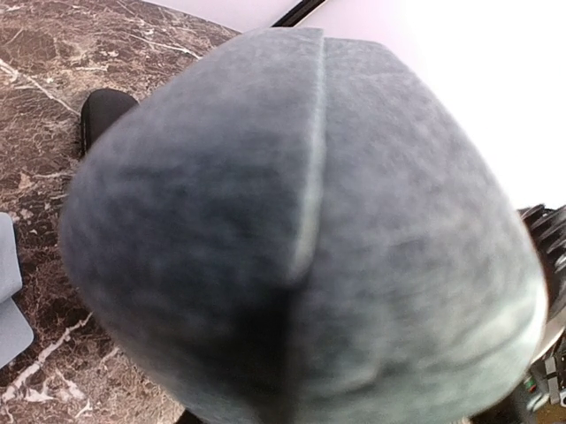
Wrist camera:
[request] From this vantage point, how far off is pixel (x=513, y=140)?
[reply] 0.500m.
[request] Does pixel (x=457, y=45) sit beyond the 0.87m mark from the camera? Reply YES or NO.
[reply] NO.
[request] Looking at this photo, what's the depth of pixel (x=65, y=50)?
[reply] 0.261m.
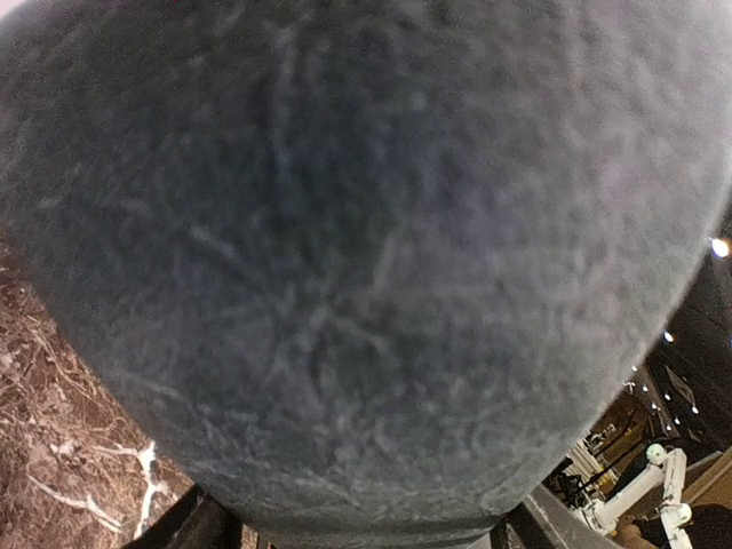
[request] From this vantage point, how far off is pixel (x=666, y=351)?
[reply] 2.474m.
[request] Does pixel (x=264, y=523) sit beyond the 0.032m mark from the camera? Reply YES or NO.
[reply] YES.
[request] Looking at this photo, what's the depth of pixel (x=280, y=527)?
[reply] 0.072m.
